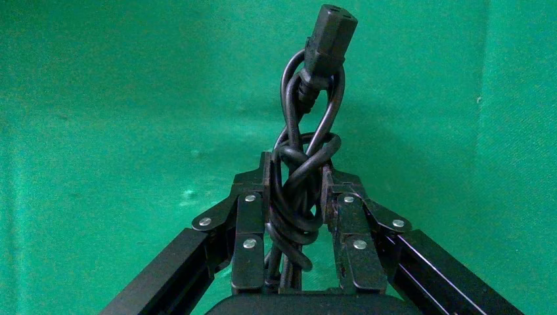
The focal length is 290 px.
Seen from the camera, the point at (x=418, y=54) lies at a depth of 19.7 centimeters.
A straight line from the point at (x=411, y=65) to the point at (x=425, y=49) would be 1.4 centimeters long.
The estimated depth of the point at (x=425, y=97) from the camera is 20.0 centimeters.
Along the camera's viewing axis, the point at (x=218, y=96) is 20.6 centimeters out.
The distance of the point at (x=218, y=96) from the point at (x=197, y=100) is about 1.6 centimeters.
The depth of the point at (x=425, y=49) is 19.6 centimeters.
